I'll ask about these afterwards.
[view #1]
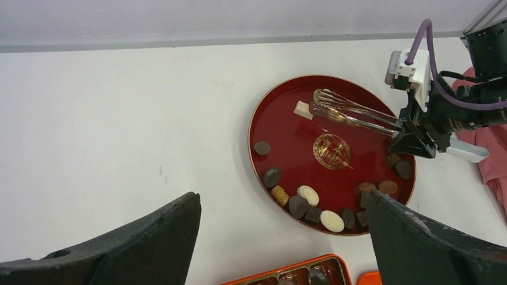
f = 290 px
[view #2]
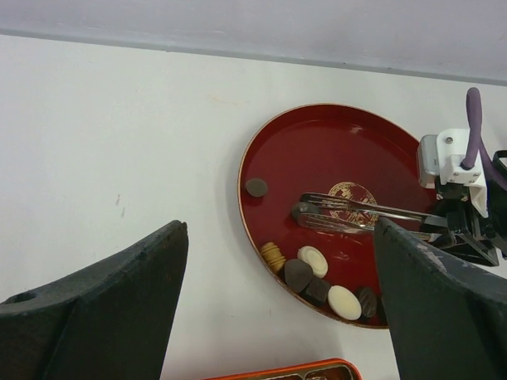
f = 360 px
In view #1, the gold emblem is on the right.
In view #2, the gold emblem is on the right.
